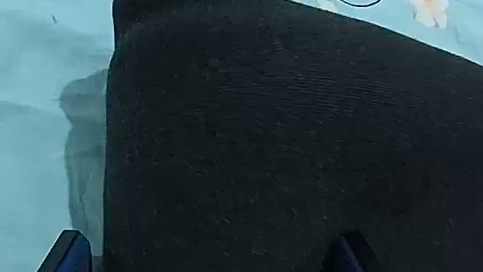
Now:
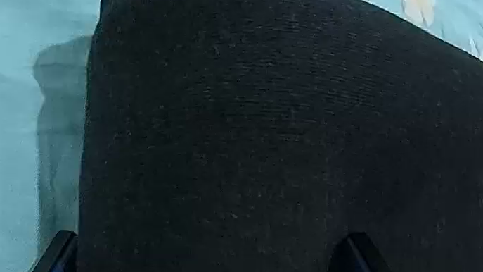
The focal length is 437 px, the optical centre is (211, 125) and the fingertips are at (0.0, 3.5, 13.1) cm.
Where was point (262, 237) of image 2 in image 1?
[255, 239]
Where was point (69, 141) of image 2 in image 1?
[95, 162]
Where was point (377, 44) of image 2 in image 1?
[363, 57]
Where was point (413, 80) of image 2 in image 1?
[406, 87]
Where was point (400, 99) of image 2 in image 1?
[394, 105]
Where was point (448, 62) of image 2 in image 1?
[441, 67]
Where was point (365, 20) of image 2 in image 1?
[350, 36]
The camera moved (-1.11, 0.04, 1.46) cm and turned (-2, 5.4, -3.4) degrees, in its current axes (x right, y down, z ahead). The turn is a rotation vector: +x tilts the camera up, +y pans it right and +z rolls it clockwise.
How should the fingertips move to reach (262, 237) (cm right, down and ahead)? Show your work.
Same point in image 1: (255, 239)
Lens distortion: small
With the camera's turn undone = (255, 239) rotated by (2, -5.4, 3.4) degrees = (207, 224)
Parallax in x = 207 − 262 = -55 px
Pixels from centre = 207 − 211 = -4 px
Depth = (focal length × move right − pixels from centre × move ahead) / parallax = (437 × (-1.11) − (-4) × 1.46) / (-55) = (-485.07 − (-5.84)) / (-55) = -479.23 / (-55) = 8.7 cm
Right of the camera = (x − centre x) × depth / focal length = (262 − 211) × 8.7 / 437 = 1.0 cm
Down from the camera = (y − centre y) × depth / focal length = (237 − 125) × 8.7 / 437 = 2.2 cm
Offset = (right, down, depth) − fingertips = (1.0, 2.2, 8.7) − (0.0, 3.5, 13.1) = (1.0, -1.3, -4.4) cm
Between the fingers? no
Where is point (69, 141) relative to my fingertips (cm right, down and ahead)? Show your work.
Same point in image 1: (95, 162)
Lens distortion: small
With the camera's turn undone = (95, 162) rotated by (2, -5.4, 3.4) degrees = (48, 139)
Parallax in x = 48 − 69 = -21 px
Pixels from centre = 48 − 211 = -163 px
Depth = (focal length × move right − pixels from centre × move ahead) / parallax = (437 × (-1.11) − (-163) × 1.46) / (-21) = (-485.07 − (-237.98)) / (-21) = -247.09 / (-21) = 11.8 cm
Right of the camera ≈ -4.0 cm
Down from the camera ≈ 0.4 cm
Offset = (right, down, depth) − fingertips = (-4.0, 0.4, 11.8) − (0.0, 3.5, 13.1) = (-4.0, -3.1, -1.3) cm
Between the fingers? no
